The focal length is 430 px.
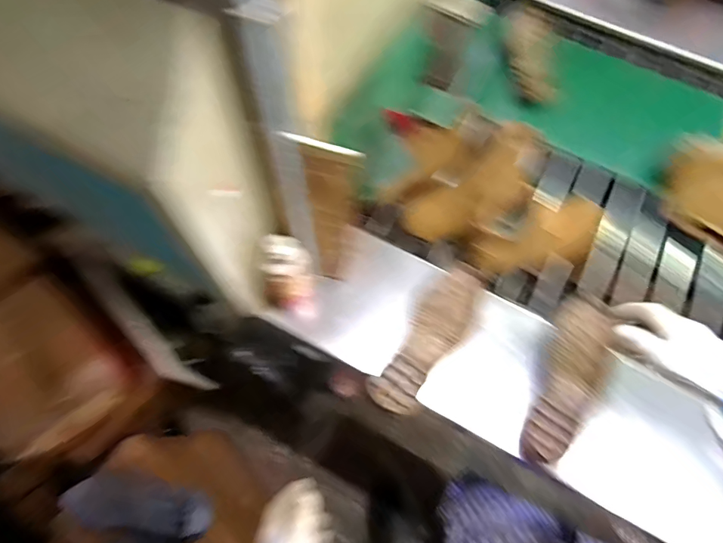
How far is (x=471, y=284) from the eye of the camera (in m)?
0.80

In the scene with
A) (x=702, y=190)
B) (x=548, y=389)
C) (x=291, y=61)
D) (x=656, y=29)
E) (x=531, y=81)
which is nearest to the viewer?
(x=291, y=61)

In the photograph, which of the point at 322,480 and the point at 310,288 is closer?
the point at 310,288

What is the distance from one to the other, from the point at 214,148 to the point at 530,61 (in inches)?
34.43

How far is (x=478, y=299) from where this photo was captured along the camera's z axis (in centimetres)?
78.6

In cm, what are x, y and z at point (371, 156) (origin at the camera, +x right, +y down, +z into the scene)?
(1.8, -21.6, 81.3)

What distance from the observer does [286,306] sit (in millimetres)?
757

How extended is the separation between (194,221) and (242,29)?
0.21 meters

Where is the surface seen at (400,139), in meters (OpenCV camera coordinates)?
(0.072, -0.248, 0.812)

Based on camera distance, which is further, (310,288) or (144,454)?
(144,454)

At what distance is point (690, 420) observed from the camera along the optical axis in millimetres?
706

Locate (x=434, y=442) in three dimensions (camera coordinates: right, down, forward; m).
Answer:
(0.225, 0.529, 1.337)

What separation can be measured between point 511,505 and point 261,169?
2.049 ft

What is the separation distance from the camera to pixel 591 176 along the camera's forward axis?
983mm

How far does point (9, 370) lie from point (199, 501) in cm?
56.9

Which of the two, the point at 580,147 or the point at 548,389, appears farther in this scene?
the point at 580,147

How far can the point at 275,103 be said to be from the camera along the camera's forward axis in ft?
1.38

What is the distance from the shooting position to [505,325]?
764mm

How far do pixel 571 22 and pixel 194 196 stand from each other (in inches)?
43.46

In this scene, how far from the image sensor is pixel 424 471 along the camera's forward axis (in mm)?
1310

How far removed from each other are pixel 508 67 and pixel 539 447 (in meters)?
0.82

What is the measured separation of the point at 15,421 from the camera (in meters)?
1.03

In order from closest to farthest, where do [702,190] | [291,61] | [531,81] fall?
1. [291,61]
2. [702,190]
3. [531,81]
